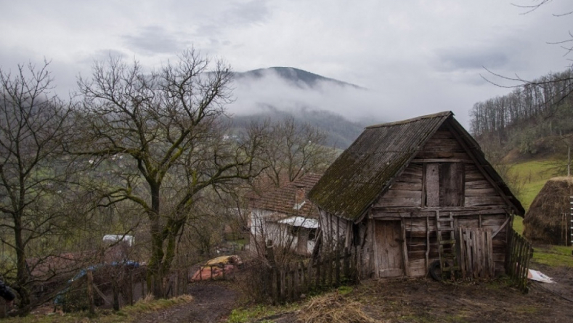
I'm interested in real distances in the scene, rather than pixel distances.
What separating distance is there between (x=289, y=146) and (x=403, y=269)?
2609cm

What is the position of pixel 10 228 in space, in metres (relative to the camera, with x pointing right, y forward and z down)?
(-7.64, 11.02, 1.86)

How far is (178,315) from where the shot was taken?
12.6 meters

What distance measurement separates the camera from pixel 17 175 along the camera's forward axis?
11.1m

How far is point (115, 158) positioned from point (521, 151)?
204 feet

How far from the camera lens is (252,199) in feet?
74.8

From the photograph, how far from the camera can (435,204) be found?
40.4 feet

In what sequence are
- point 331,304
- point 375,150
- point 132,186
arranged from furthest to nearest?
point 132,186
point 375,150
point 331,304

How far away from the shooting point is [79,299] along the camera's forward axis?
15.2 m

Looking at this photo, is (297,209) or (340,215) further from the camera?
(297,209)

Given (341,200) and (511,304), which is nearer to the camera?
(511,304)

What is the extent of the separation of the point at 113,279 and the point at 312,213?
12.9 meters

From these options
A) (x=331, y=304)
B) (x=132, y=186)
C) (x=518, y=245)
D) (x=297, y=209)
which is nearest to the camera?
(x=331, y=304)

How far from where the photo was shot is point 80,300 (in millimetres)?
15164

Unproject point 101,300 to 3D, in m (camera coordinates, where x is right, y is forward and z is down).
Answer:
(-7.88, 16.94, 5.93)

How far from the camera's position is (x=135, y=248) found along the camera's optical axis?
731 inches

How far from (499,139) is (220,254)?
68743 mm

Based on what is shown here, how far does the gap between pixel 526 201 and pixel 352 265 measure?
31024mm

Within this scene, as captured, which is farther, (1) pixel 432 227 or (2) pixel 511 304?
(1) pixel 432 227

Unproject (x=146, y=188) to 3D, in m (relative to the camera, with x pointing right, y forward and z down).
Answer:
(-6.84, 19.50, 1.33)

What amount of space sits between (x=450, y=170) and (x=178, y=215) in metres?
10.7

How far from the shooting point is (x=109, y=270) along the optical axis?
16688 millimetres

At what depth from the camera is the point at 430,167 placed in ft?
40.3
